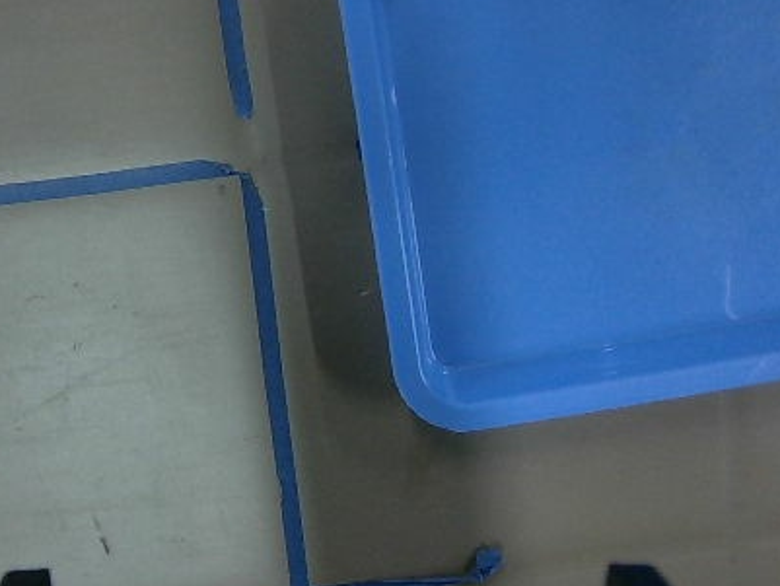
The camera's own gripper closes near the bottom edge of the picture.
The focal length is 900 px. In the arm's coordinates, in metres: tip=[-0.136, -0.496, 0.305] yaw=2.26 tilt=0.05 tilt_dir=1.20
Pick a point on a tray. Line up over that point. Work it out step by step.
Tray: pixel (631, 131)
Going straight down, the gripper lands at: (271, 271)
Error right in the picture ≈ 0.185 m
Error up in the picture ≈ 0.072 m
Picture right, in the arm's axes = (cos(yaw), sin(yaw)) = (cos(2.26), sin(2.26)) = (-0.636, 0.772)
Picture up, in the arm's axes = (-sin(yaw), cos(yaw)) = (-0.772, -0.636)
Move = error right · picture right + error up · picture up = 0.185 · (-0.636, 0.772) + 0.072 · (-0.772, -0.636) = (-0.173, 0.097) m
Goal = tip + move = (-0.136, -0.496) + (-0.173, 0.097) = (-0.309, -0.399) m
Length of the move = √((-0.173)² + 0.097²) = 0.198 m
Lined up before the move (within 0.02 m)? 0.198 ≥ 0.02, so no
